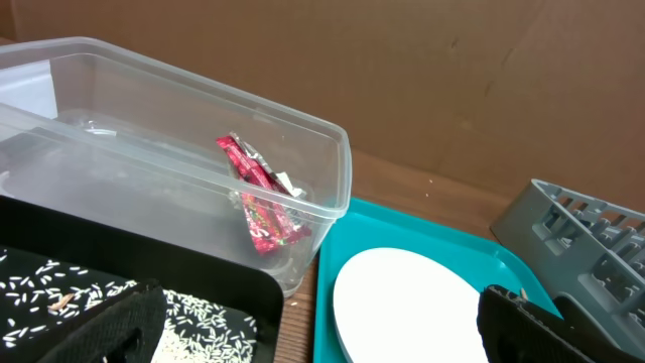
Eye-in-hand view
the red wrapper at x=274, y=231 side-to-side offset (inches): left by 1.5
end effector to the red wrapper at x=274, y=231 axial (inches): 5.5
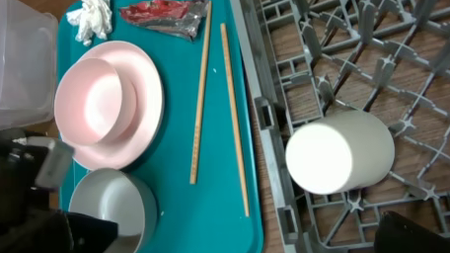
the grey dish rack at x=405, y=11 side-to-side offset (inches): right by 7.3
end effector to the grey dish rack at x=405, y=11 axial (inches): 10.4
